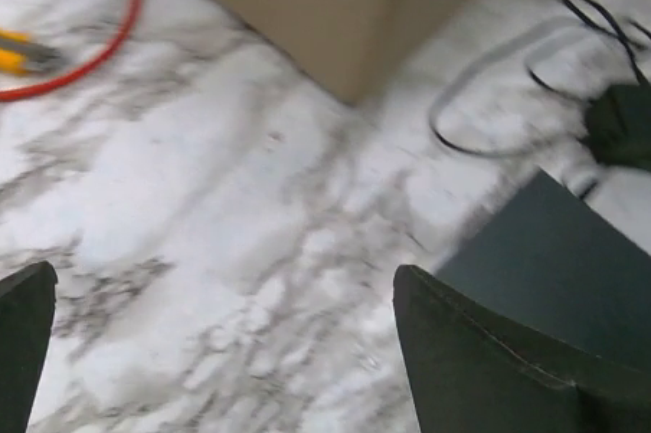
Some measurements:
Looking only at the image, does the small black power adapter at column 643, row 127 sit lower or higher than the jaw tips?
higher
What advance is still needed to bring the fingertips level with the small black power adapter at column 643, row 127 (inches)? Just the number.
6.5
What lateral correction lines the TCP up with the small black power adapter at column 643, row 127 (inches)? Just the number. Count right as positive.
+9.4
